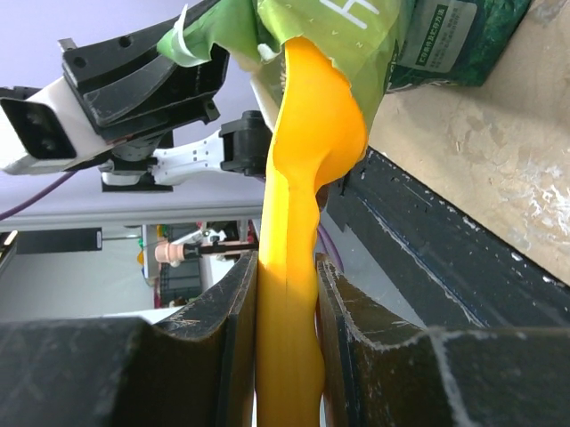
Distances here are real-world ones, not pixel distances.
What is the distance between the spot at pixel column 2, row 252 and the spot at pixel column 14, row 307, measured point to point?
Approx. 1.09 meters
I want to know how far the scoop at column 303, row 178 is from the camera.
Approx. 0.15 meters
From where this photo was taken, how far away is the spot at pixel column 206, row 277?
Approx. 3.04 meters
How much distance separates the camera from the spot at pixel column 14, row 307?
Approx. 2.75 meters
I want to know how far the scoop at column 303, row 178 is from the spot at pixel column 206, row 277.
Approx. 3.03 meters
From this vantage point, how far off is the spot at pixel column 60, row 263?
Approx. 3.38 meters
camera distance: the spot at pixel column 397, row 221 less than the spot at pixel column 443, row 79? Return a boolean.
False
